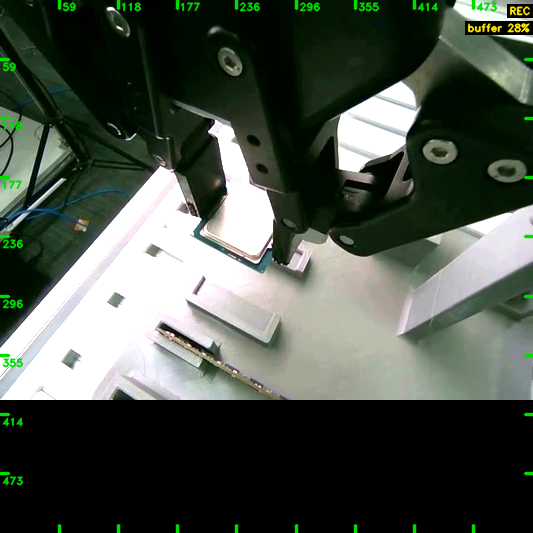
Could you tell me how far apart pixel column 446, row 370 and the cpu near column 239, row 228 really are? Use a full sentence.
Taking depth into account, pixel column 446, row 370 and the cpu near column 239, row 228 are 0.152 m apart.
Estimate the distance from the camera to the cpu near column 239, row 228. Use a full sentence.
Measured from the camera, the cpu near column 239, row 228 is 0.147 m away.
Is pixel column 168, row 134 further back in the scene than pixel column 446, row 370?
No
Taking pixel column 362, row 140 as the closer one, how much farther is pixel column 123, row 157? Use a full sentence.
Compared with pixel column 362, row 140, pixel column 123, row 157 is farther from the lens by 0.967 m.
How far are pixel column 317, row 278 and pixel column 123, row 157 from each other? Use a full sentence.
The real-world distance between pixel column 317, row 278 and pixel column 123, row 157 is approximately 1.219 m.
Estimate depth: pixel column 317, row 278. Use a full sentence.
The estimated depth of pixel column 317, row 278 from the camera is 0.218 m.
